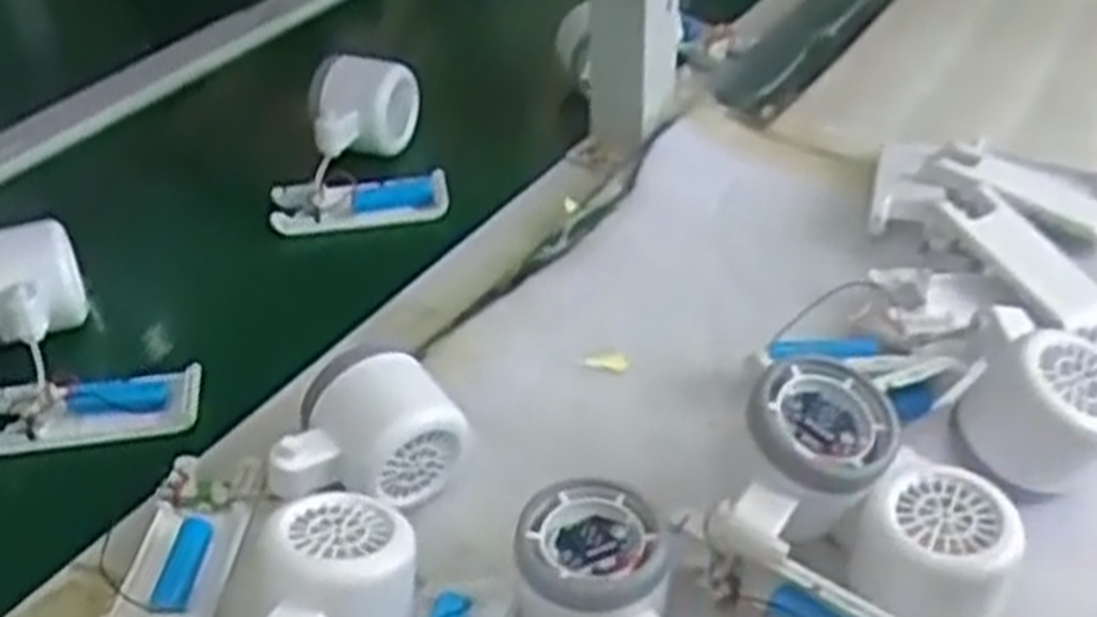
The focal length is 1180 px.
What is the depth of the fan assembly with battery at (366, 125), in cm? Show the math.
Endpoints: (354, 54), (354, 231)
Real size ~ 10.9 cm
Size in pixels = 231 - 54 = 177 px
Depth = focal length * real size / size in pixels = 1180 * 10.9 / 177 = 72.7 cm
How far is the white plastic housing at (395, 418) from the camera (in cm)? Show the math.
Endpoints: (328, 364), (438, 493)
Real size ~ 7.4 cm
Size in pixels = sqrt((438 - 328)**2 + (493 - 364)**2) = 170 px
Depth = focal length * real size / size in pixels = 1180 * 7.4 / 170 = 51.4 cm
